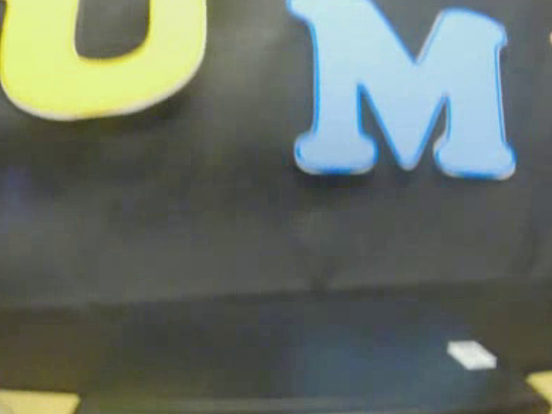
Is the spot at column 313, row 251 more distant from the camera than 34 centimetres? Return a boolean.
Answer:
true
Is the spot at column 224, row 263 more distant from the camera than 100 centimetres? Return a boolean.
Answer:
false
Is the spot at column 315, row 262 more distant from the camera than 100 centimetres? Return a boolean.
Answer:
false
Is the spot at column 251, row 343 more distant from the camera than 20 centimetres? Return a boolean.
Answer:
true
